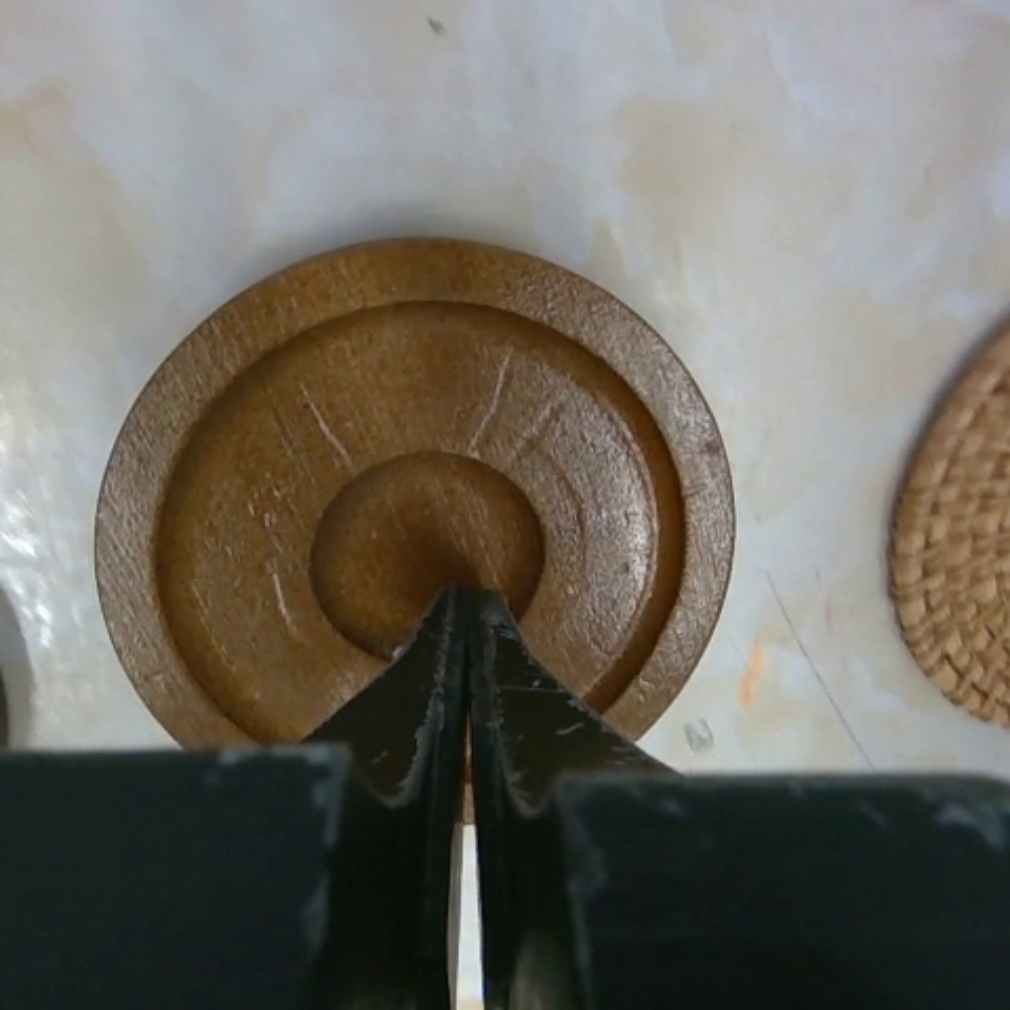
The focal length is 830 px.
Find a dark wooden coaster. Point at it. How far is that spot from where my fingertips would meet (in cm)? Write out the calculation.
Where the fingertips would meet: pixel (470, 612), depth: about 14.9 cm
Dark wooden coaster: pixel (405, 419), depth: about 13.4 cm
Forward = object depth - fingertip depth = 13.4 - 14.9 = -1.5 cm
Right of the fingertips: about -1.1 cm
Down from the fingertips: about -3.3 cm
Total distance = sqrt(forward^2 + right^2 + down^2) = sqrt((-1.5)^2 + (-1.1)^2 + (-3.3)^2) = 3.8 cm
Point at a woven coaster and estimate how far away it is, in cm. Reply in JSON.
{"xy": [1008, 552], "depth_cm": 16.3}
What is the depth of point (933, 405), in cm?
15.4
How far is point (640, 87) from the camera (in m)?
0.128
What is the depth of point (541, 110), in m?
0.127
